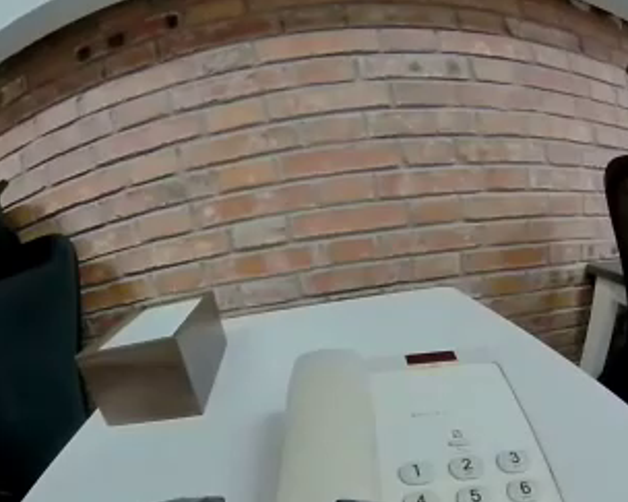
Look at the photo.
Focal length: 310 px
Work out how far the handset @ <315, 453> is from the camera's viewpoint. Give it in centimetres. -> 13.4
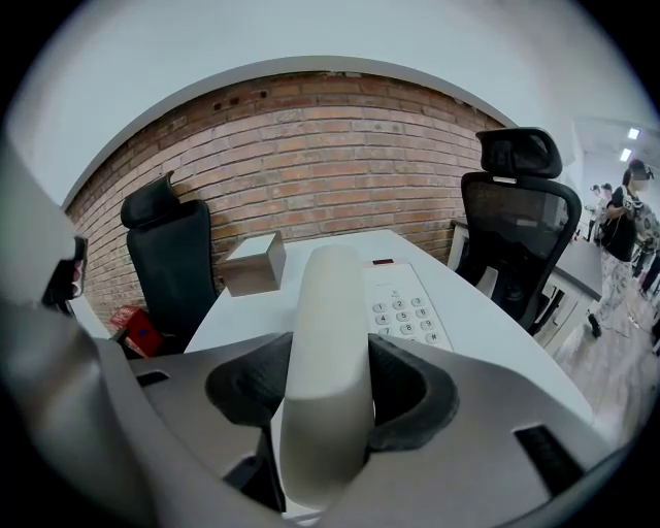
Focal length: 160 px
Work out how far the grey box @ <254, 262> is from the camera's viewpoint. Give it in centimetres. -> 32.3
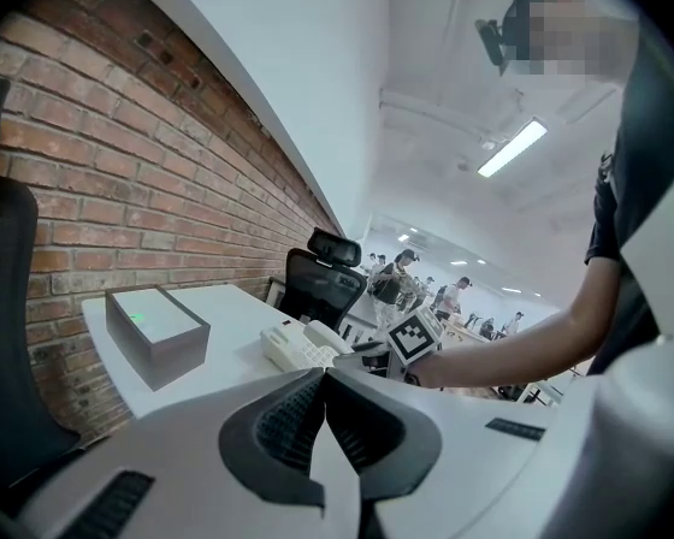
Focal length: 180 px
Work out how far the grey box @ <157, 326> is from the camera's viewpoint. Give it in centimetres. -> 21.1
